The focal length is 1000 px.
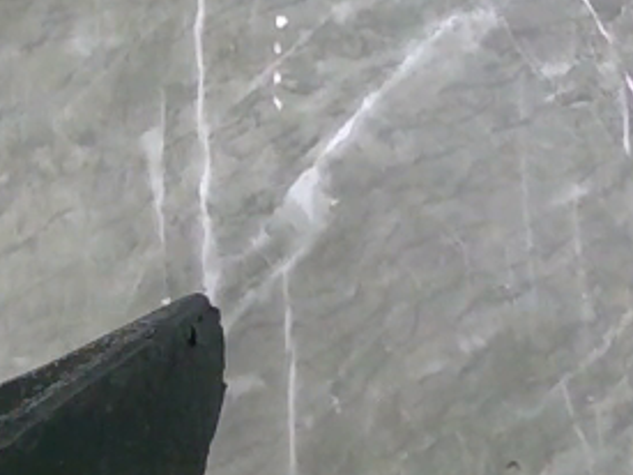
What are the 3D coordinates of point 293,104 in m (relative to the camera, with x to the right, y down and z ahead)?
(-0.005, -0.039, 0.298)

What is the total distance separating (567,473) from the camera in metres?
0.254

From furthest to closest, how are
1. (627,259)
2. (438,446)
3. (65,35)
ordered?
(65,35), (627,259), (438,446)

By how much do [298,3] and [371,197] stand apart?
0.230 feet

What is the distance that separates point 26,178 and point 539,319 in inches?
5.54

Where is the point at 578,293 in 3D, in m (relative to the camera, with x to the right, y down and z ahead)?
(0.075, 0.016, 0.277)

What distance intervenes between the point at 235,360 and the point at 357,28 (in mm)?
112

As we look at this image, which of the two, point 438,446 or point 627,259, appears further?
point 627,259

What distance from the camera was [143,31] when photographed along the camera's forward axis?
1.002 feet

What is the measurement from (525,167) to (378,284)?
2.35 inches

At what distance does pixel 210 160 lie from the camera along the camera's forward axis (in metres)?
0.289

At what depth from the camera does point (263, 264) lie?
0.904 ft

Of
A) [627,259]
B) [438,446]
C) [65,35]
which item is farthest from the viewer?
[65,35]

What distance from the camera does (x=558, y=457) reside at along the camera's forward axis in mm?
256

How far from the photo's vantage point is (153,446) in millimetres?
131

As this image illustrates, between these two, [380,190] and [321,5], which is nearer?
[380,190]

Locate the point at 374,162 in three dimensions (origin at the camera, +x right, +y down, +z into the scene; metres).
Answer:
(0.017, -0.022, 0.291)

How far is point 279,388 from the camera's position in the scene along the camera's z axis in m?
0.261

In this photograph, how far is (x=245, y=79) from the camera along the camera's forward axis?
30.1 cm

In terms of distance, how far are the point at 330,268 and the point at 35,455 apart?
17.5 cm

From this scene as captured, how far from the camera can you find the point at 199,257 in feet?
0.904

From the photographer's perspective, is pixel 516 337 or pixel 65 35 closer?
pixel 516 337

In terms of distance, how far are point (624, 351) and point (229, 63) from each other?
0.142 meters
